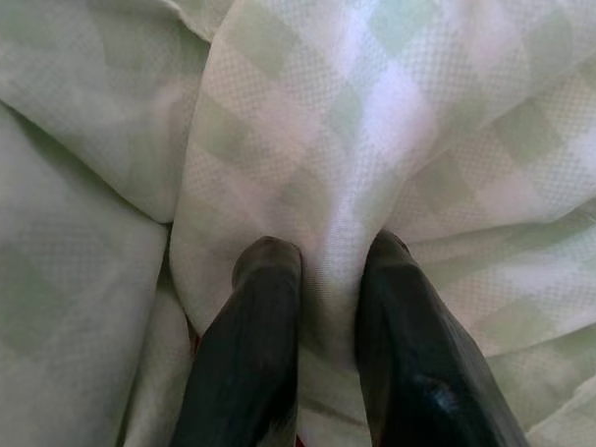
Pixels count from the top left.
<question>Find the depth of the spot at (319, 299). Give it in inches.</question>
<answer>3.1</answer>
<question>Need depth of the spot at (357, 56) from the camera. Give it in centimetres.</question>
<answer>7.0</answer>
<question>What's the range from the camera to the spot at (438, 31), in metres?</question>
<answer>0.063</answer>
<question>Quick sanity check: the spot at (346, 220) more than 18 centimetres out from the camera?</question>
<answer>No.</answer>
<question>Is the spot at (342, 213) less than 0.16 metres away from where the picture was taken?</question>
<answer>Yes.</answer>
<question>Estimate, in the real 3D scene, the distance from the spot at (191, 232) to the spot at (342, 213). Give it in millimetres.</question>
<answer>39</answer>
